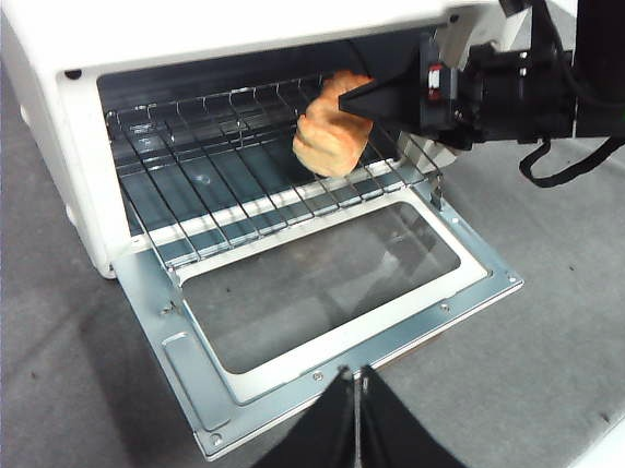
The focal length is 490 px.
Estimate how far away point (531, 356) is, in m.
0.436
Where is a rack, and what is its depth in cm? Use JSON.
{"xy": [212, 177], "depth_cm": 44.8}
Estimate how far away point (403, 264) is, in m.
0.467
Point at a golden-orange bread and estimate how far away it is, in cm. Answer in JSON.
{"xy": [331, 136], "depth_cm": 38.7}
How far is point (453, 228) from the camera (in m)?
0.452
